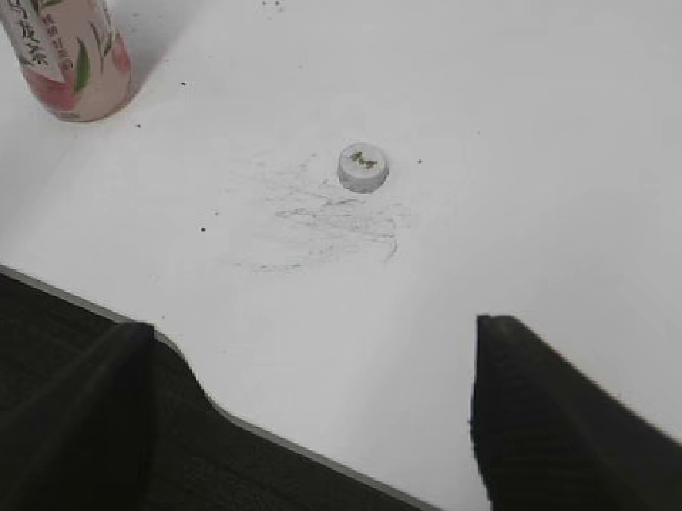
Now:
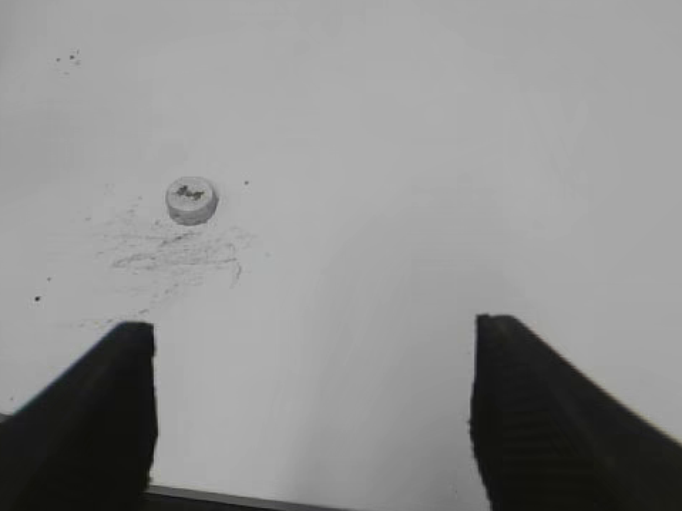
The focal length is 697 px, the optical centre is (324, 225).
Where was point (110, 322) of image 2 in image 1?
[261, 268]
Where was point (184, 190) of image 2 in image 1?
[358, 156]
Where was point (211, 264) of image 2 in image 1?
[368, 235]
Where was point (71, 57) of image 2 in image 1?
[277, 3]
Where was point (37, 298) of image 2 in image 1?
[203, 229]
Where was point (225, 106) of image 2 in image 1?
[415, 79]
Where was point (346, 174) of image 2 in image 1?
[526, 174]
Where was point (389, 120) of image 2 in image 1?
[585, 127]
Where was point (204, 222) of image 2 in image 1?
[370, 192]
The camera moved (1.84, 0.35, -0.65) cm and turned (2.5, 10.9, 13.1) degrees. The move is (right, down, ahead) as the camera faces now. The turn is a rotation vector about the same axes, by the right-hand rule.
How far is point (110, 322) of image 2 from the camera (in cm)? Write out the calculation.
Same point in image 1: (261, 268)
Lens distortion: small
Corrected for the turn = (261, 268) rotated by (-2.5, -10.9, -13.1) degrees = (140, 330)
Shift in x = 140 − 110 = 30 px
Pixels from centre = 140 − 324 = -184 px
Depth = (focal length × move right − pixels from centre × move ahead) ÷ shift = (697 × 1.84 − (-184) × (-0.65)) ÷ 30 = (1282.48 − 119.6) ÷ 30 = 1162.88 ÷ 30 = 38.8 cm
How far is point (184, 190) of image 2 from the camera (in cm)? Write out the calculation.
Same point in image 1: (358, 156)
Lens distortion: small
Corrected for the turn = (358, 156) rotated by (-2.5, -10.9, -13.1) degrees = (213, 195)
Shift in x = 213 − 184 = 29 px
Pixels from centre = 213 − 324 = -111 px
Depth = (focal length × move right − pixels from centre × move ahead) ÷ shift = (697 × 1.84 − (-111) × (-0.65)) ÷ 29 = (1282.48 − 72.15) ÷ 29 = 1210.33 ÷ 29 = 41.7 cm
